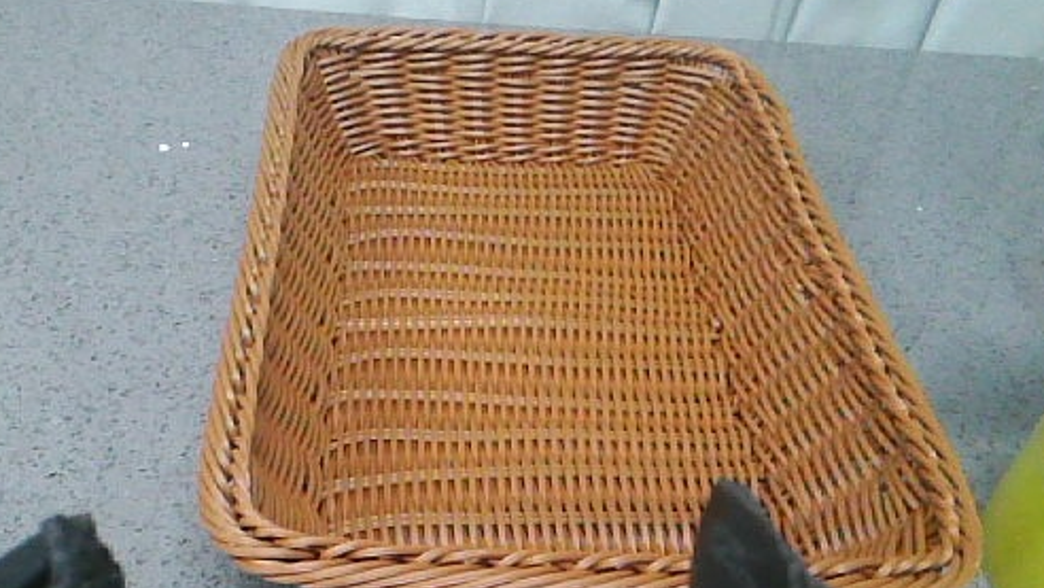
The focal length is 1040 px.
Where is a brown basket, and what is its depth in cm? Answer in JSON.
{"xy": [554, 296], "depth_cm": 47.2}
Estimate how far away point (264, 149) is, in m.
0.45
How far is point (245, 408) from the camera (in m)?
0.33
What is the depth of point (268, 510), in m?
0.32
